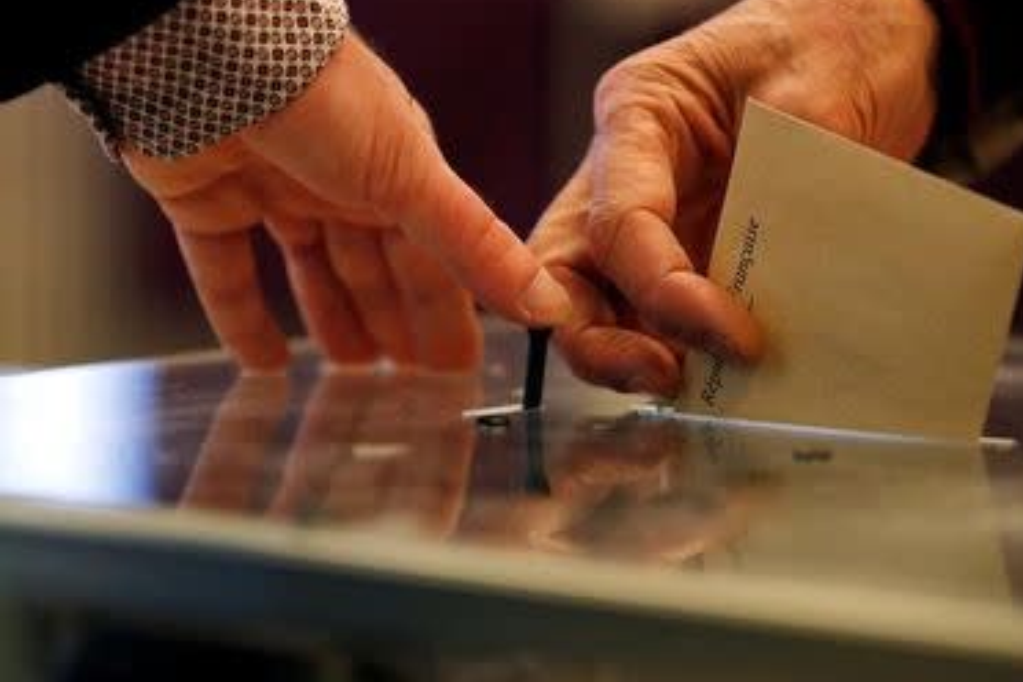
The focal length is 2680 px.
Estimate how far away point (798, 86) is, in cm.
91.5
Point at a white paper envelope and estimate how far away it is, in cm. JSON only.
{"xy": [859, 287], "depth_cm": 76.6}
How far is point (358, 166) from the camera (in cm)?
81.9
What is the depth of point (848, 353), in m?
0.77
